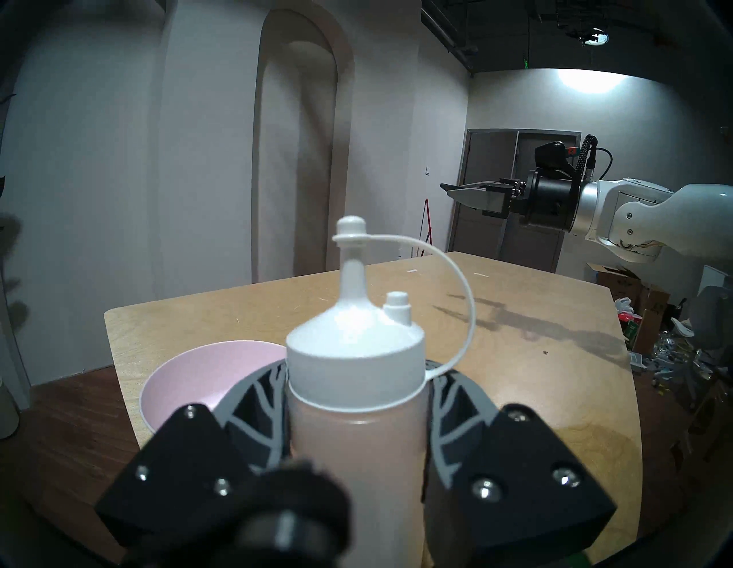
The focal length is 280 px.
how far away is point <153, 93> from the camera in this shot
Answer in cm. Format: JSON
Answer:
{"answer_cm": 113.9}
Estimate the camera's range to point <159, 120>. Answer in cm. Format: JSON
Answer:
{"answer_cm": 109.4}
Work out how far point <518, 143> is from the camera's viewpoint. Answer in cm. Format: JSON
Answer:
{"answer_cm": 343.5}
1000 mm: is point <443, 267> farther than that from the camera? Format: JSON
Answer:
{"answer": false}
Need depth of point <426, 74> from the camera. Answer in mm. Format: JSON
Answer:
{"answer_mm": 2853}
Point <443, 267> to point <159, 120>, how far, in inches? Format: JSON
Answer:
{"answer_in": 54.4}
